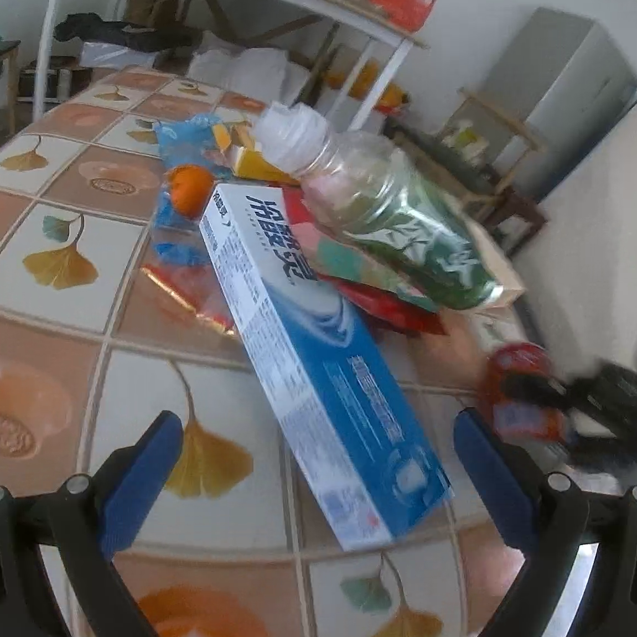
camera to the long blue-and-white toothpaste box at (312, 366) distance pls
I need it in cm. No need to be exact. around 14cm
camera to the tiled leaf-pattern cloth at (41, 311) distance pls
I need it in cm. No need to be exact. around 14cm
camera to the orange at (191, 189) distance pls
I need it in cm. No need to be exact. around 22cm
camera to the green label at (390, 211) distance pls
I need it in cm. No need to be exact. around 19cm
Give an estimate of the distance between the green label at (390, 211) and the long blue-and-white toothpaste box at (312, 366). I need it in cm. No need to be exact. around 11cm
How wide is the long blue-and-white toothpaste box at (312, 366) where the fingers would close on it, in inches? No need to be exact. around 2in
